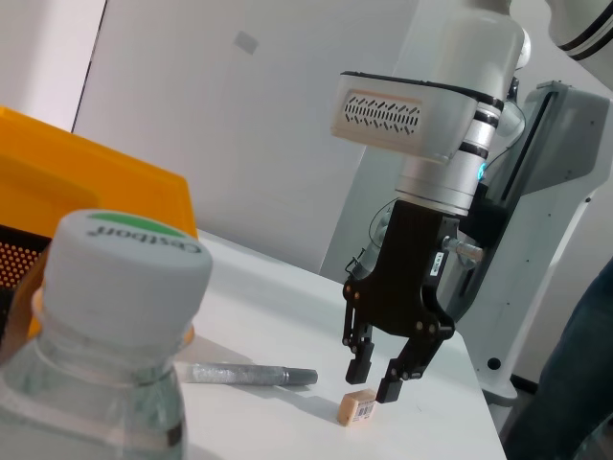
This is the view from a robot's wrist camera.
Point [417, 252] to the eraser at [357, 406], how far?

12.5 cm or so.

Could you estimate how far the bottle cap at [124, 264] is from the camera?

It's about 10.7 cm away.

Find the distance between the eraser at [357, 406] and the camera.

Looks like 43.5 cm.

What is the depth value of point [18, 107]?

Point [18, 107] sits about 70.2 cm away.

